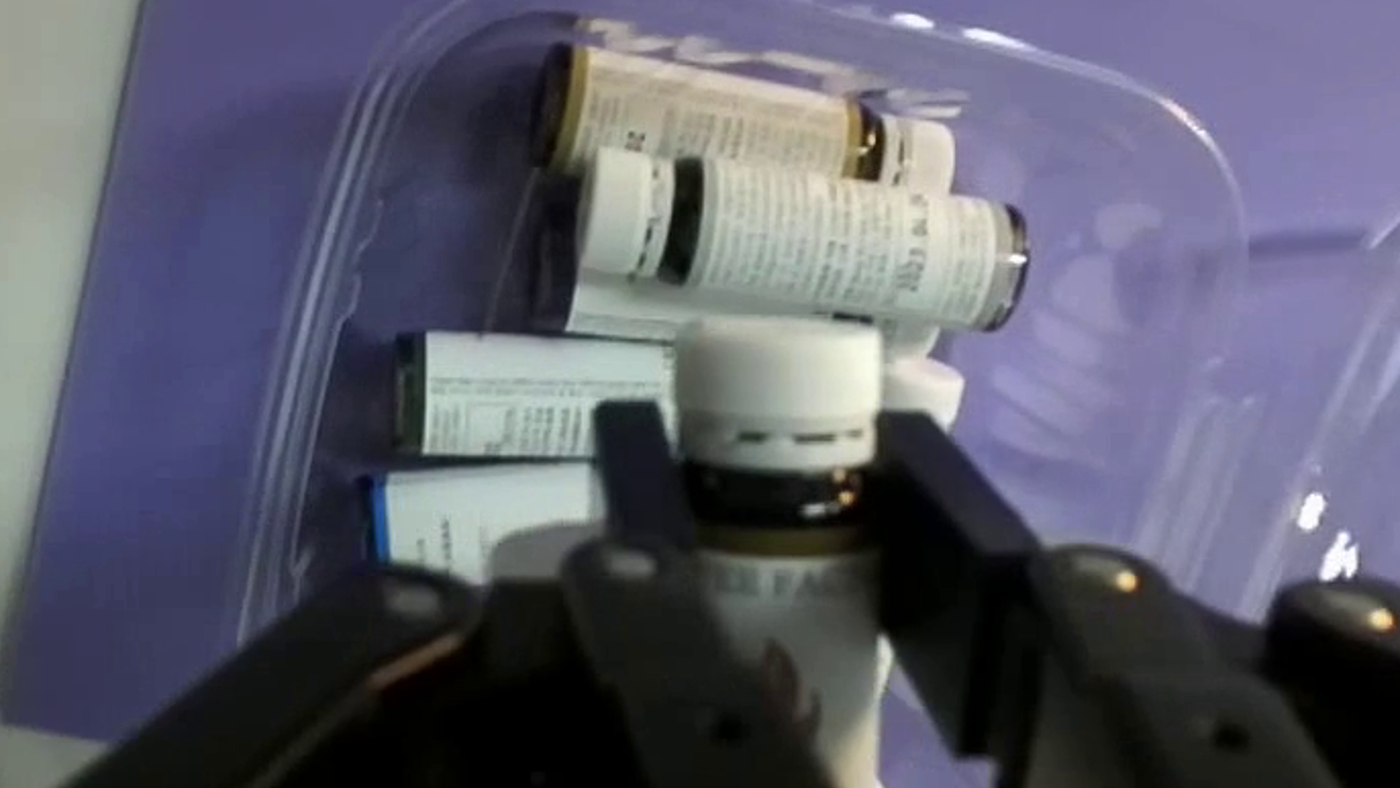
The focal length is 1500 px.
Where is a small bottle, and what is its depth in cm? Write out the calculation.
Position in the image: (766, 235)
Opposite edges: (583, 210), (1024, 277)
Apparent span = √((1024 − 583)² + (277 − 210)²) = 446 px
True span ≈ 8.0 cm
Distance from the camera = focal length × true span / apparent span = 1500 × 8.0 / 446 = 26.9 cm
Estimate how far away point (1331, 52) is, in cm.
30.3
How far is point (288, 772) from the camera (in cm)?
9.9
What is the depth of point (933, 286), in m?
0.268
